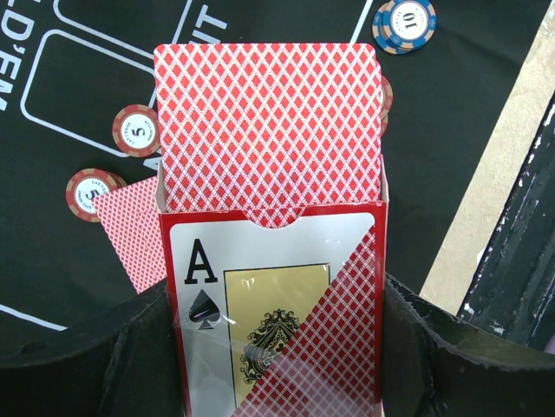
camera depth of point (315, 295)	0.110 metres
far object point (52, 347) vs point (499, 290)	point (499, 290)
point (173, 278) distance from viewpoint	0.107 metres
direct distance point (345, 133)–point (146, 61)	0.236 metres
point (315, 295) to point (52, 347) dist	0.066 metres
